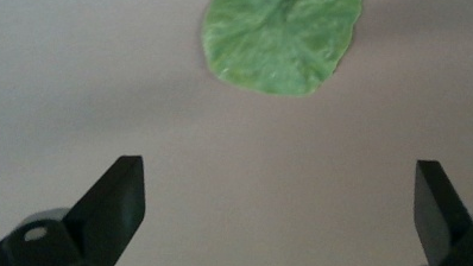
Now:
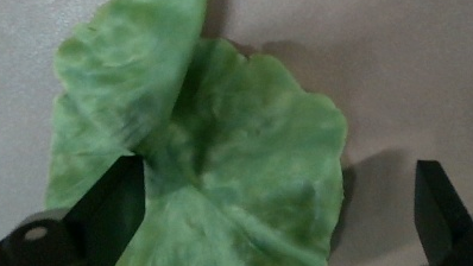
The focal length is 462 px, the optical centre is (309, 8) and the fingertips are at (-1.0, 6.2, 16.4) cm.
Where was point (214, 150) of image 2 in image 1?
[298, 4]
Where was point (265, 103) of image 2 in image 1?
out of view
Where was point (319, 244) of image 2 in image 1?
[331, 63]
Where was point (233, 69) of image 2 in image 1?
out of view
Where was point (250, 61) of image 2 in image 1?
out of view
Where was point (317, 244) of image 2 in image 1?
[330, 63]
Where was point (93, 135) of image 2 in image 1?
out of view
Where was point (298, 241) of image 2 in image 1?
[322, 60]
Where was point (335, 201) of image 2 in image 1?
[345, 44]
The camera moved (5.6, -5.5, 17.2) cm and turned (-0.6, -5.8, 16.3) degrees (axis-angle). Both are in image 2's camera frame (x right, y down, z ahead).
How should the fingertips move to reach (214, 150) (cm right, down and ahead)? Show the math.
In image 1: (298, 4)
Lens distortion: small
Corrected for the turn = (298, 4) rotated by (0.6, 5.8, -16.3) degrees = (343, -4)
Parallax in y = -4 - 150 = -154 px
Pixels from centre = -4 - 8 = -12 px
Depth = (focal length * move down - pixels from centre * move ahead) / parallax = (462 * (-5.5) - (-12) * 17.2) / (-154) = (-2541 - (-206.4)) / (-154) = -2334.6 / (-154) = 15.2 cm
Right of the camera = (x - centre x) * depth / focal length = (214 - 309) * 15.2 / 462 = -3.1 cm
Down from the camera = (y - centre y) * depth / focal length = (150 - 8) * 15.2 / 462 = 4.7 cm
Offset = (right, down, depth) - fingertips = (-3.1, 4.7, 15.2) - (-1.0, 6.2, 16.4) = (-2.1, -1.5, -1.2) cm
Between the fingers? maybe
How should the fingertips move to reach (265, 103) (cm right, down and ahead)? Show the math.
In image 1: out of view, so can't triangulate
Estimated depth ~ 14.4 cm
Right of the camera = (x - centre x) * depth / focal length = (265 - 309) * 14.4 / 462 = -1.4 cm
Down from the camera = (y - centre y) * depth / focal length = (103 - 8) * 14.4 / 462 = 3.0 cm
Offset = (right, down, depth) - fingertips = (-1.4, 3.0, 14.4) - (-1.0, 6.2, 16.4) = (-0.4, -3.2, -2.0) cm
Between the fingers? no
